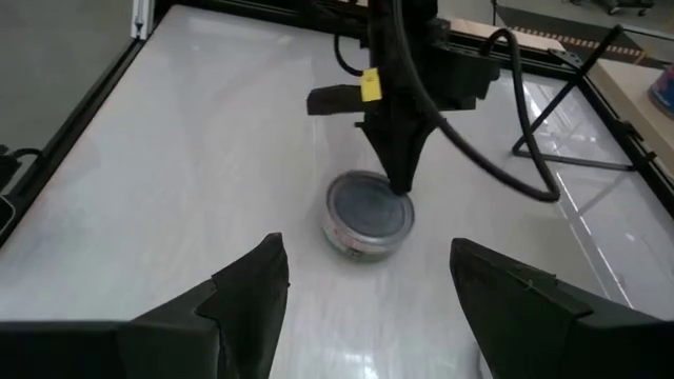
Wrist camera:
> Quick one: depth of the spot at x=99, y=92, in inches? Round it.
15 inches
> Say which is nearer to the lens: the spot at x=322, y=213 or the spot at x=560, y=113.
the spot at x=322, y=213
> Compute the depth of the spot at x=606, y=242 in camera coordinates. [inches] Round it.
16 inches
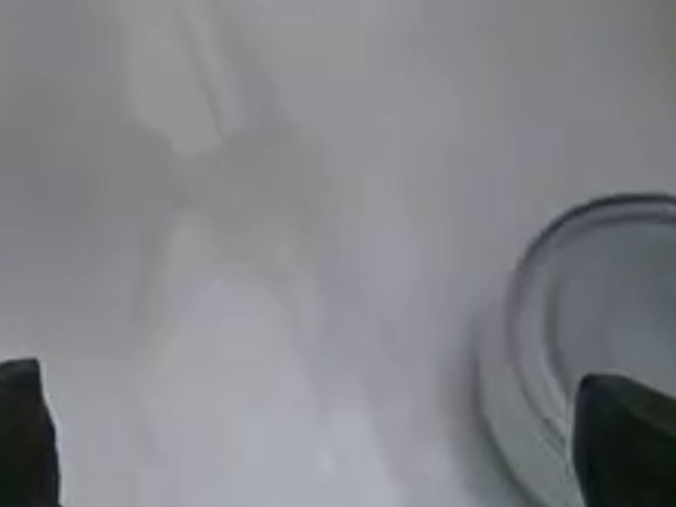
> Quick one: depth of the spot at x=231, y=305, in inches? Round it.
10 inches
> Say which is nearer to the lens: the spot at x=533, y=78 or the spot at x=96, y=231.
the spot at x=96, y=231
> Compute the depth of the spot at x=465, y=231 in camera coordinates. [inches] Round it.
11 inches
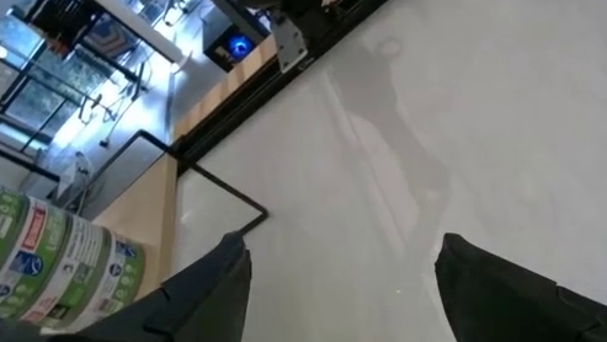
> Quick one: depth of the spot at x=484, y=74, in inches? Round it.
15 inches
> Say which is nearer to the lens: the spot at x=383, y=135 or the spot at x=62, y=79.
the spot at x=383, y=135
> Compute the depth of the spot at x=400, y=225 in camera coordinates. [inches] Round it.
14 inches
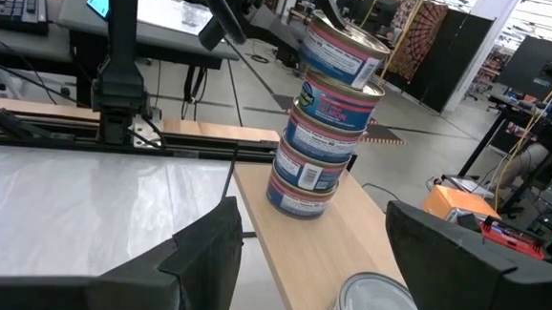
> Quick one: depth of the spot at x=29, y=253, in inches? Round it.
16 inches
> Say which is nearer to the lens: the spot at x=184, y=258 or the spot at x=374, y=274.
the spot at x=184, y=258
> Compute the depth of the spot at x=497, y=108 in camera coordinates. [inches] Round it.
110 inches
